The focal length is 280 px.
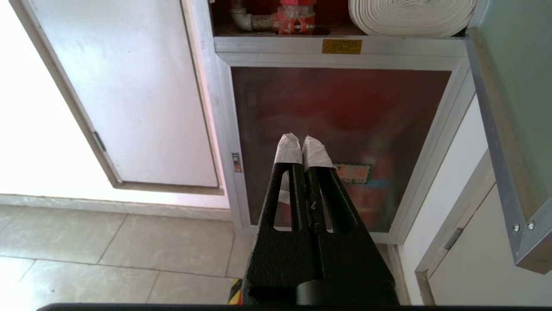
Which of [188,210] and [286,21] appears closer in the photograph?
[286,21]

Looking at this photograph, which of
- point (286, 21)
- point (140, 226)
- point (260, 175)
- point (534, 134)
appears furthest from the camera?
point (140, 226)

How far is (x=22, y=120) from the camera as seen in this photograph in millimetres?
1149

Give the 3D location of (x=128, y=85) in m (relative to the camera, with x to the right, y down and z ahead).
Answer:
(-0.554, -0.263, 1.029)

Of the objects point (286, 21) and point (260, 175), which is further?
point (260, 175)

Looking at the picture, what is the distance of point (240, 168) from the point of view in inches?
37.31

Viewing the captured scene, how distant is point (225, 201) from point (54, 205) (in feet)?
3.211

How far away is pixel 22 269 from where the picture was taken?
1262 millimetres

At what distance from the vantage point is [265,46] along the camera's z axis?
0.669 metres

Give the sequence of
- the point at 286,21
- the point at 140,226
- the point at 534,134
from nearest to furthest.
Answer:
the point at 534,134
the point at 286,21
the point at 140,226

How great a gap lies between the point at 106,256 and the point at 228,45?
3.868 feet

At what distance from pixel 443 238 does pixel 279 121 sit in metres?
0.613

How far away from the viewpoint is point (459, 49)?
0.627 metres

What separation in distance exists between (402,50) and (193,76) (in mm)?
673

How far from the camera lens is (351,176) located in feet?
3.029

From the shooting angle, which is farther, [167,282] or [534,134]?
[167,282]

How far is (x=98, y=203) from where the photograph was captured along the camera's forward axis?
1461 mm

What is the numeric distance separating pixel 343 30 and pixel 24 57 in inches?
42.20

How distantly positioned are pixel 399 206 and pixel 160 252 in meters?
1.073

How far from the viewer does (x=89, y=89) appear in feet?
3.460

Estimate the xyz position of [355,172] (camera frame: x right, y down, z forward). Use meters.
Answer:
(0.250, 0.050, 0.913)

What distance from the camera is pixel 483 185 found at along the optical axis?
0.690 meters

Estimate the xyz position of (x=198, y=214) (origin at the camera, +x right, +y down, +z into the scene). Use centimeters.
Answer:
(-40.7, 29.3, 143.0)
